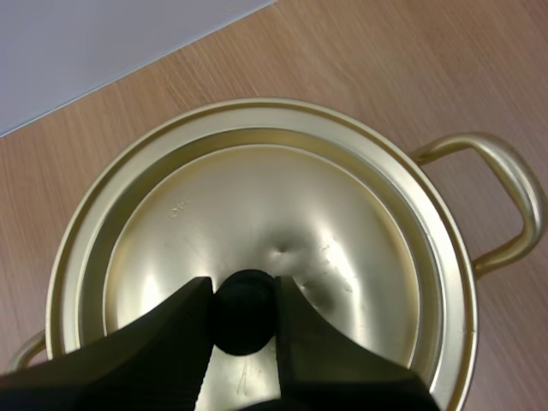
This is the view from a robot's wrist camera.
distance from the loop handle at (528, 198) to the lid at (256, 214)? 10 cm
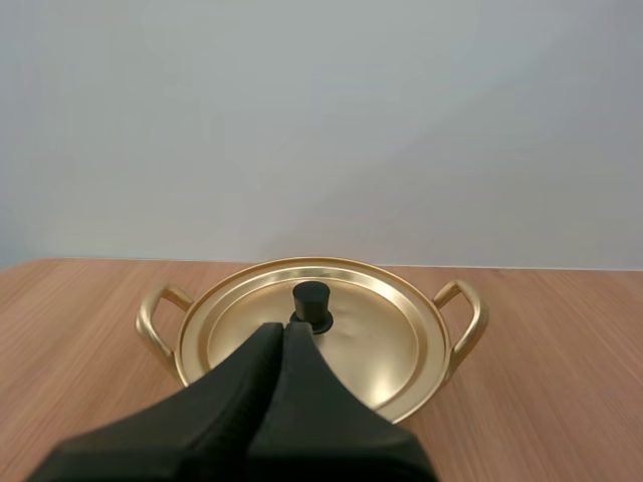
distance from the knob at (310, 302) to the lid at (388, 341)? 5 cm
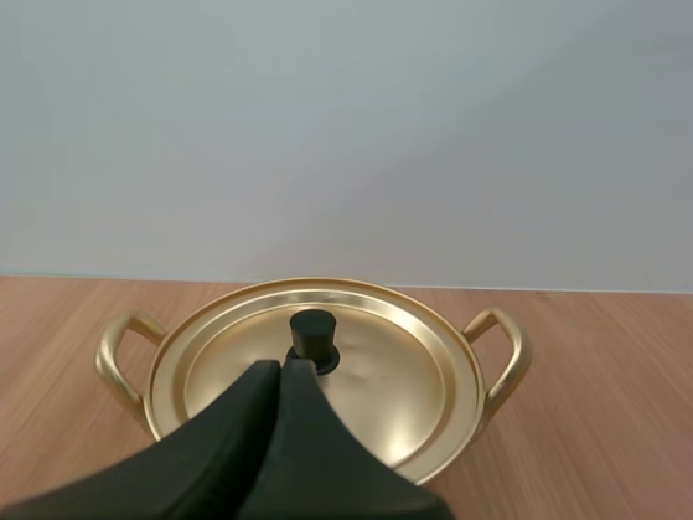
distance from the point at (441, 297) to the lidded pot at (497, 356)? 9 cm
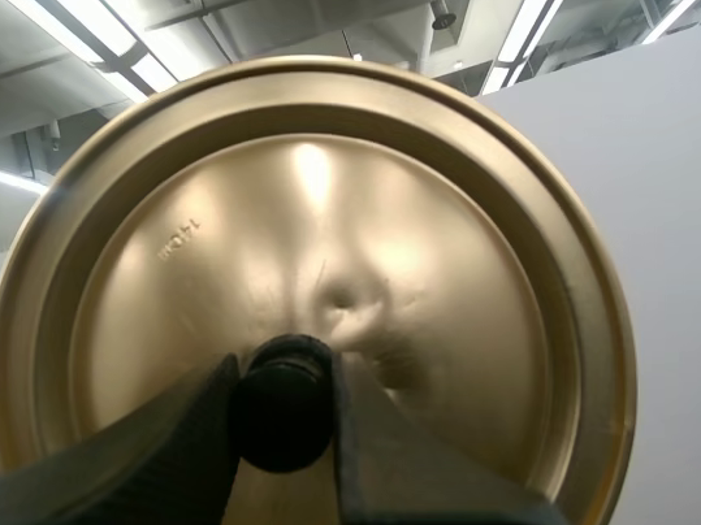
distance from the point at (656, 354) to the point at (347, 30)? 253 cm
